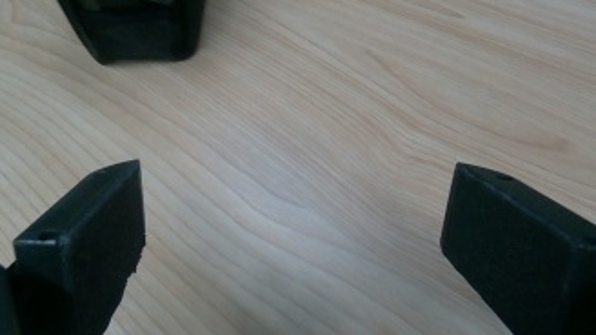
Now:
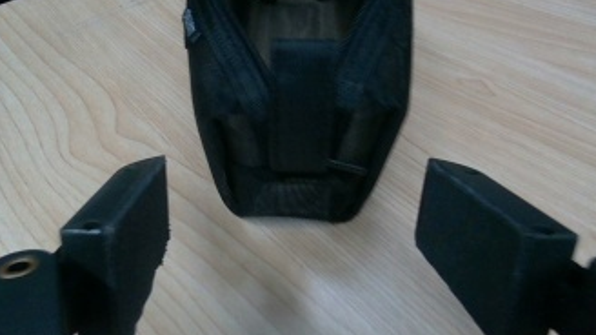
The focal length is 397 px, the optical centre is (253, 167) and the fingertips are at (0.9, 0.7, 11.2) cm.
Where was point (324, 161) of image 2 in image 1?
out of view
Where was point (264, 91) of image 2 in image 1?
out of view
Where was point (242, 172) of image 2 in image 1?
[92, 19]
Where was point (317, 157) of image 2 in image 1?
out of view
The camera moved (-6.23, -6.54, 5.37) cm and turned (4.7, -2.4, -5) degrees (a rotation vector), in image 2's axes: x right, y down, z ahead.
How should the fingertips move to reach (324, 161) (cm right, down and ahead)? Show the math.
Same point in image 1: out of view, so can't triangulate
Estimated depth ≈ 13.4 cm
Right of the camera = (x - centre x) × depth / focal length = (324 - 253) × 13.4 / 397 = 2.4 cm
Down from the camera = (y - centre y) × depth / focal length = (161 - 167) × 13.4 / 397 = -0.2 cm
From the fingertips = (right, down, depth) - fingertips = (2.4, -0.2, 13.4) - (0.9, 0.7, 11.2) = (1.5, -0.9, 2.2) cm
Between the fingers? no
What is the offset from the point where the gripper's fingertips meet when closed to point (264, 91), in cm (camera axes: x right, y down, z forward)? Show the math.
Same point in image 1: out of view, so can't triangulate
Estimated depth ≈ 12.7 cm
Right of the camera = (x - centre x) × depth / focal length = (264 - 253) × 12.7 / 397 = 0.4 cm
Down from the camera = (y - centre y) × depth / focal length = (91 - 167) × 12.7 / 397 = -2.4 cm
From the fingertips = (right, down, depth) - fingertips = (0.4, -2.4, 12.7) - (0.9, 0.7, 11.2) = (-0.5, -3.1, 1.5) cm
Between the fingers? no
